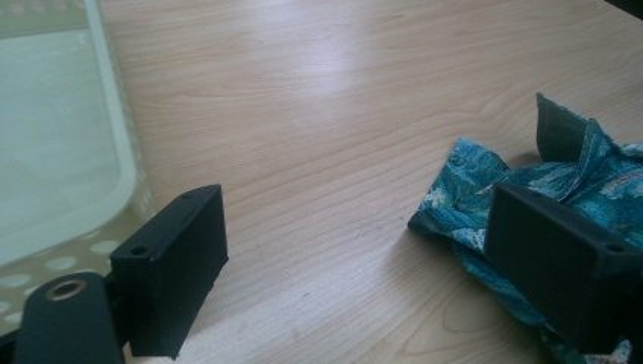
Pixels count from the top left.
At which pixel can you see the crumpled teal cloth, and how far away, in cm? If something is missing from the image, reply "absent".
(470, 178), 23.8 centimeters

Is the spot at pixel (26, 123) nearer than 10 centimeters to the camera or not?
no

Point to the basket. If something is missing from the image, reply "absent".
(114, 137)

